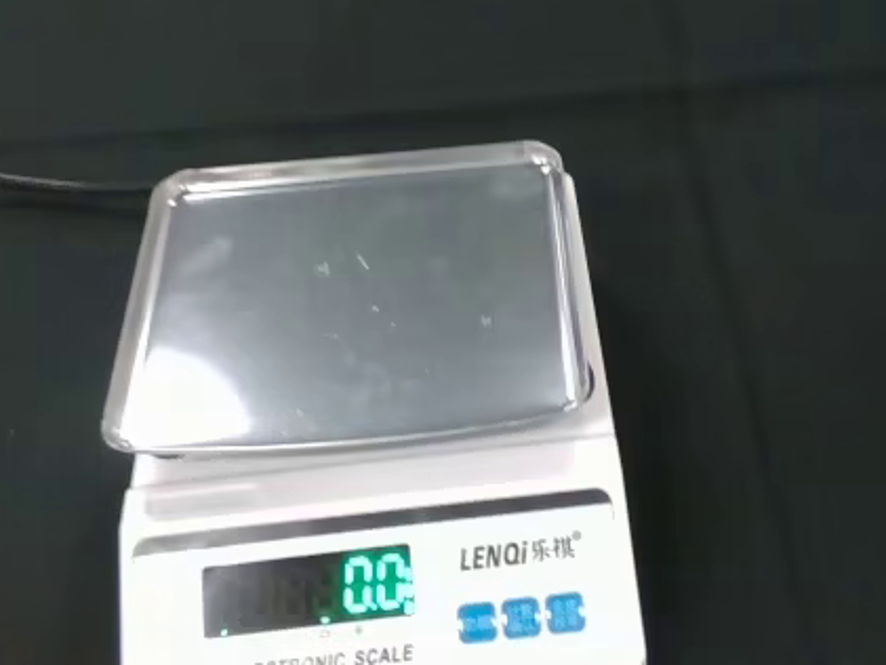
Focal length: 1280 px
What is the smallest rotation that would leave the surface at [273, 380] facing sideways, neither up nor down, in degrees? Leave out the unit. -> 88
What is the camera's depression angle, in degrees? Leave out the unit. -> 48
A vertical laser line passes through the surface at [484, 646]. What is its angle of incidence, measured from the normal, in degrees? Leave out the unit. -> 29
